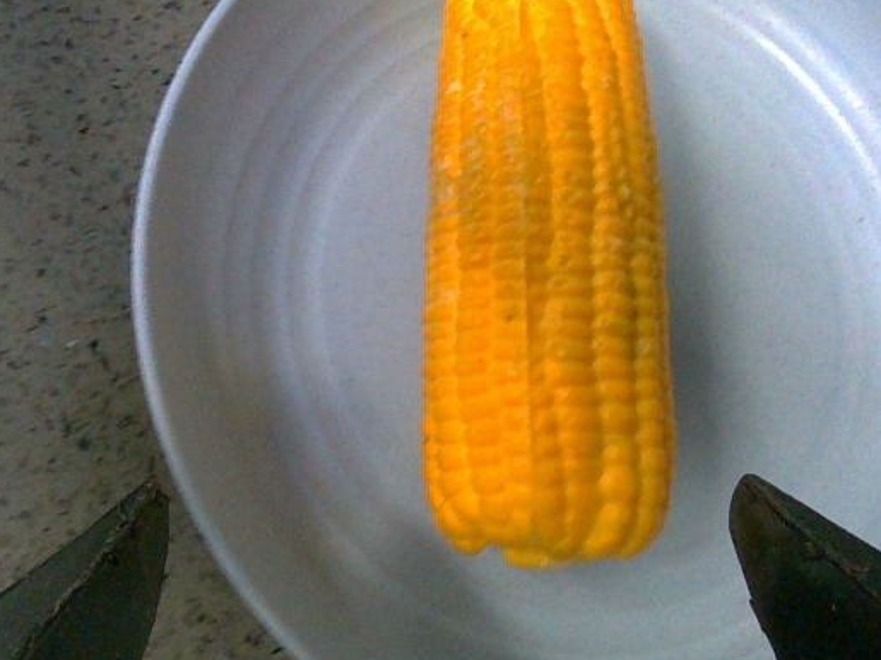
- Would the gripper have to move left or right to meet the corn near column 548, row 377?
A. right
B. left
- A
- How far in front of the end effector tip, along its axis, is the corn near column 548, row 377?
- 3.1cm
